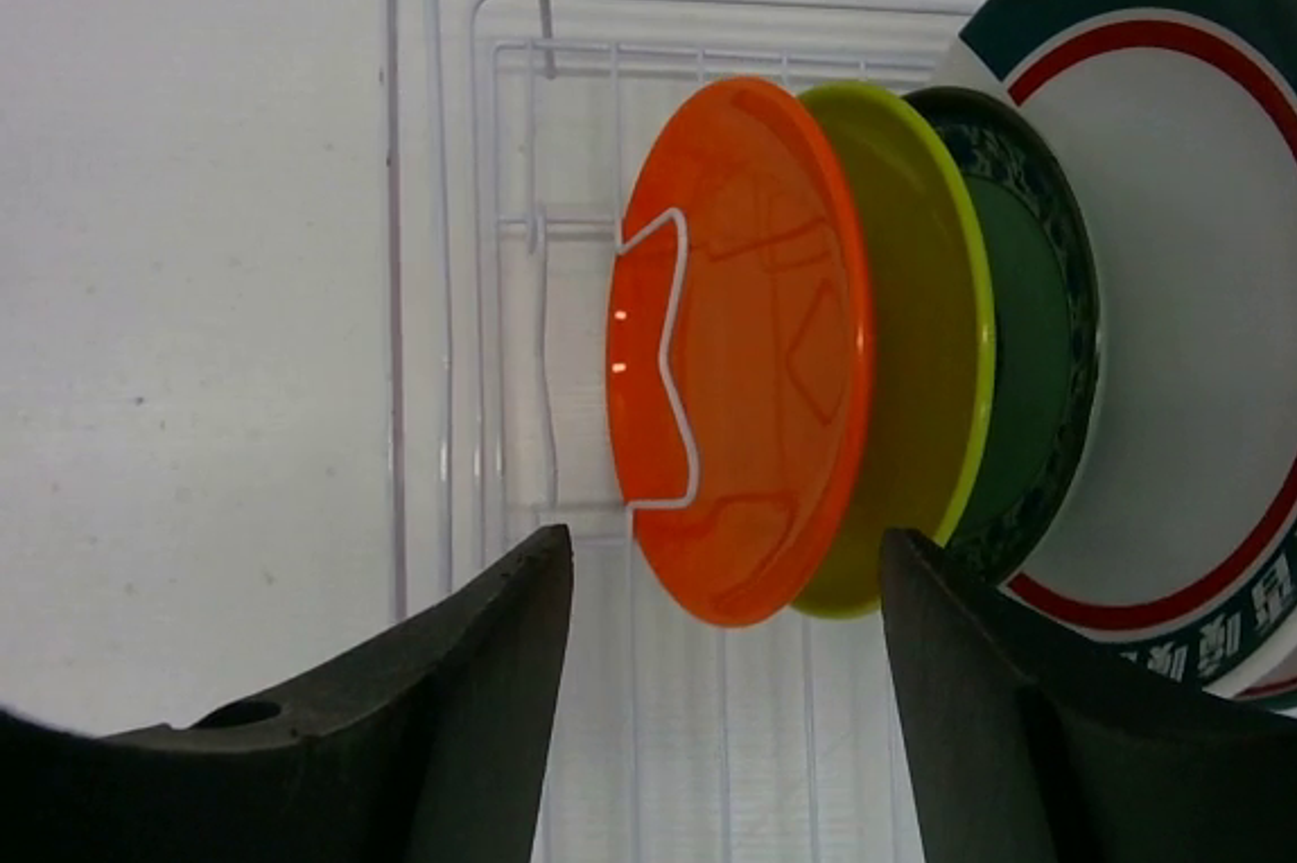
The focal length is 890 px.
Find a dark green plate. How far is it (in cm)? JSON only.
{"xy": [1042, 265], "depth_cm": 22.1}
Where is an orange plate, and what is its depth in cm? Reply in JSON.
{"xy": [771, 360], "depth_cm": 22.1}
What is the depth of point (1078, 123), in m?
0.235
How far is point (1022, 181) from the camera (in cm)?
22.5
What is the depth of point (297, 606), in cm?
29.8
